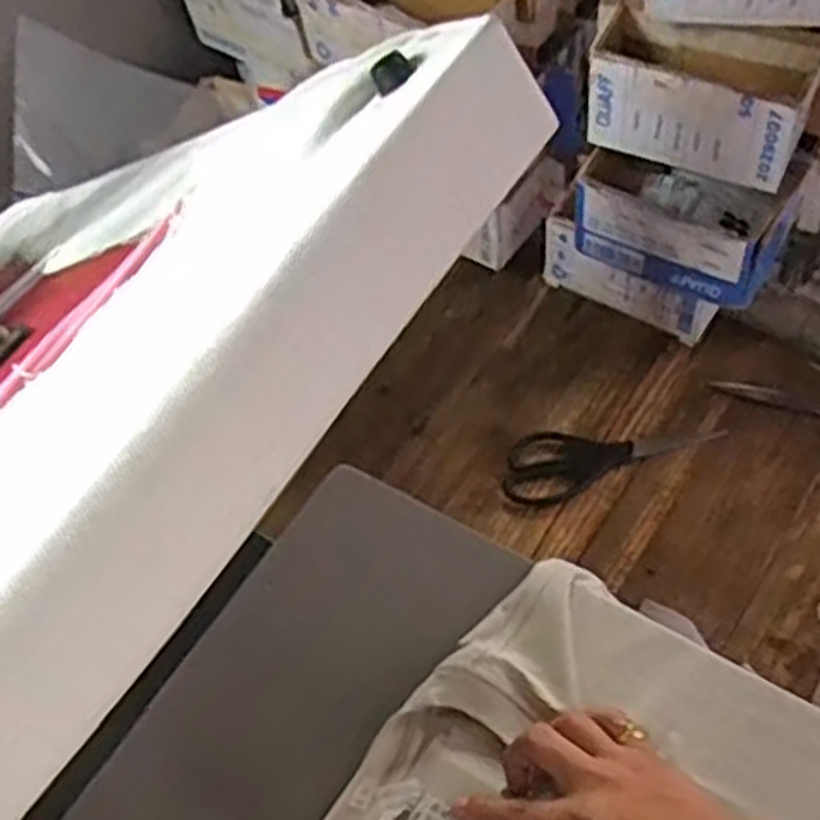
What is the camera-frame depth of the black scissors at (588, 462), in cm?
82.6
